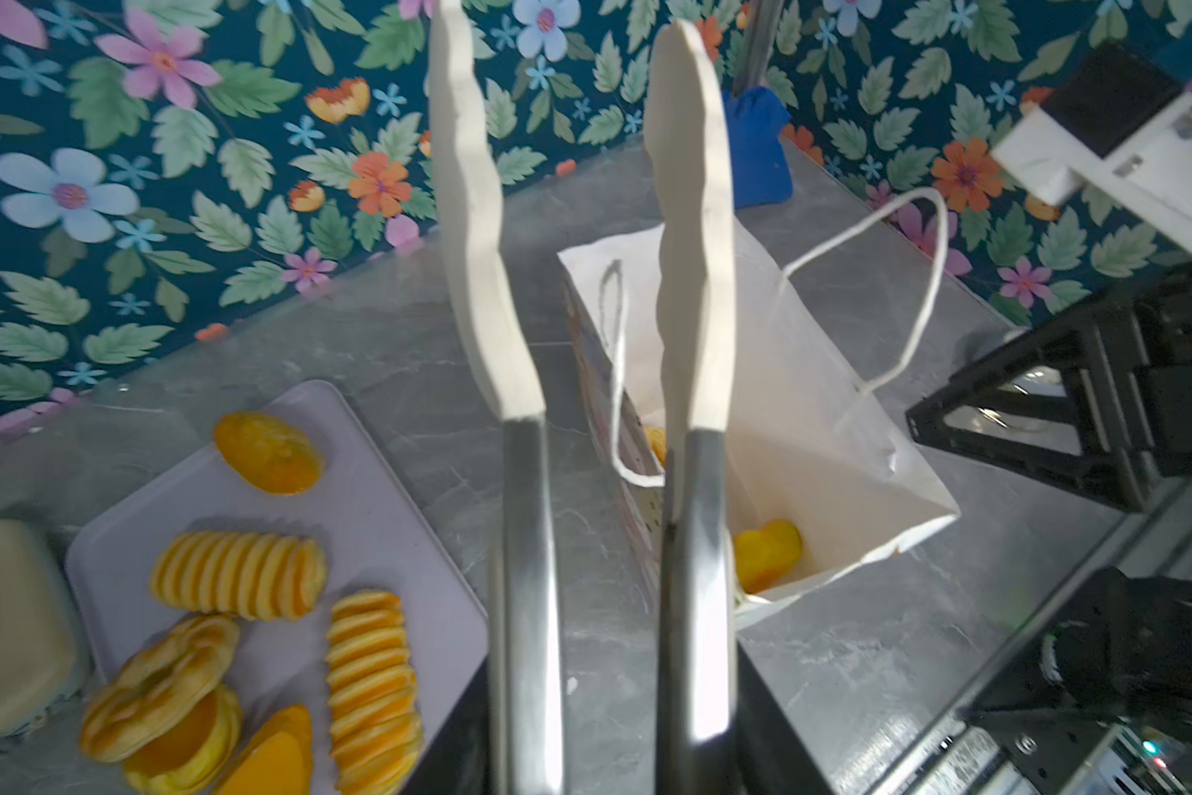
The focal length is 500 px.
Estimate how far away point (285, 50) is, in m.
0.478
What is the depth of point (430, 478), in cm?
51.8
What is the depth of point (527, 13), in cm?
58.1
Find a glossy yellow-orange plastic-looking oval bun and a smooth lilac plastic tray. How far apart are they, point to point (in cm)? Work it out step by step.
Glossy yellow-orange plastic-looking oval bun: at (263, 446), depth ≈ 47.4 cm
Smooth lilac plastic tray: at (354, 512), depth ≈ 49.8 cm
Offset in the image plane ≈ 9.7 cm
Depth offset = 49.8 - 47.4 = 2.4 cm
Distance = √(offset in the image plane² + depth offset²) = √(9.7² + 2.4²) = 10.0 cm
